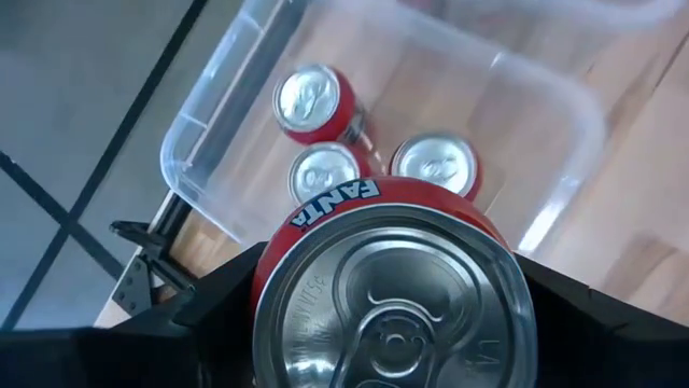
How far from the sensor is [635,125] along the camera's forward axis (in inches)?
12.28

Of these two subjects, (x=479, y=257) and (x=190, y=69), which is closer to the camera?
(x=479, y=257)

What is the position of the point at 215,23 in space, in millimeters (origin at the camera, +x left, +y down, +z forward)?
(584, -774, 1537)

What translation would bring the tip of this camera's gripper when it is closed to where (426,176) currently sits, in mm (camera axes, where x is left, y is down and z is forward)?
(-45, -34, 131)

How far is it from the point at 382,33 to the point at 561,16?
17.7 centimetres

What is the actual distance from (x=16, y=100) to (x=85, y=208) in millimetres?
784

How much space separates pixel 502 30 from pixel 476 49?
3.0cm

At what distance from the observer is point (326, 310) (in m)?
0.074

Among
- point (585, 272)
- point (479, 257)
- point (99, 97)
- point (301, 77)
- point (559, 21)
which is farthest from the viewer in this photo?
point (99, 97)

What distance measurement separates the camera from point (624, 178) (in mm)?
309

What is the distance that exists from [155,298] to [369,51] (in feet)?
1.234

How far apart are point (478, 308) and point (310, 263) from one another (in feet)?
0.118

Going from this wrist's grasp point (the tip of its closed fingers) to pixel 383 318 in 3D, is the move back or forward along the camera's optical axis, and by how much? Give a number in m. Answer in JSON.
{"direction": "back", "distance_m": 0.038}

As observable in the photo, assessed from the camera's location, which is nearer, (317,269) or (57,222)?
(317,269)

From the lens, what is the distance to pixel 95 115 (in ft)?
5.501

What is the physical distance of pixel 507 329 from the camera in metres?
0.071

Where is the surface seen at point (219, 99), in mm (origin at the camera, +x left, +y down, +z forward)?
(159, -121, 430)

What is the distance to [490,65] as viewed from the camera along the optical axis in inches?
13.83

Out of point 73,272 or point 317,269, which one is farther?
point 73,272

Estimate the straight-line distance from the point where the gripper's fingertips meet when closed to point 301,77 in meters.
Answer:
0.200

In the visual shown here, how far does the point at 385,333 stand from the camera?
7.2cm

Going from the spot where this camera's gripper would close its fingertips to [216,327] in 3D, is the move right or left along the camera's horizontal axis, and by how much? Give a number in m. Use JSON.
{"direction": "left", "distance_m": 0.035}

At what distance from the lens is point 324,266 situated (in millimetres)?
73

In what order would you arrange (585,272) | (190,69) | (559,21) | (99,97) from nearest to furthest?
(585,272) → (559,21) → (190,69) → (99,97)

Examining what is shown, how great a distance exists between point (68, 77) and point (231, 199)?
195.1 cm

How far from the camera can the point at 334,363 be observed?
0.073 meters

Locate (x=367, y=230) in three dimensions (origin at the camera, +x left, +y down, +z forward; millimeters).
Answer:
(-4, 7, 73)
